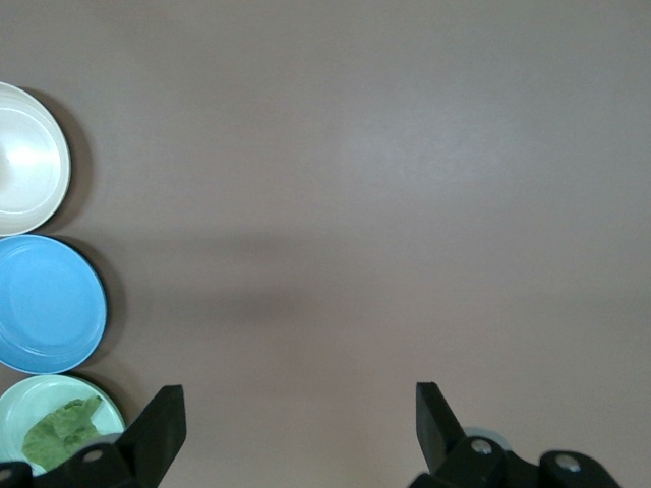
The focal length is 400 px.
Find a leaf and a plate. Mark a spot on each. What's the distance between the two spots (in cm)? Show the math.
Leaf: pixel (64, 429), depth ≈ 55.9 cm
Plate: pixel (35, 157), depth ≈ 53.0 cm
Gap in the image plane ≈ 38.5 cm
Depth gap = 55.9 - 53.0 = 2.9 cm
Distance = √(gap in the image plane² + depth gap²) = √(38.5² + 2.9²) = 38.6 cm
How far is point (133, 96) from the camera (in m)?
0.522
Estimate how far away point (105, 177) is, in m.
0.538
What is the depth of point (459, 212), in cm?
53.1
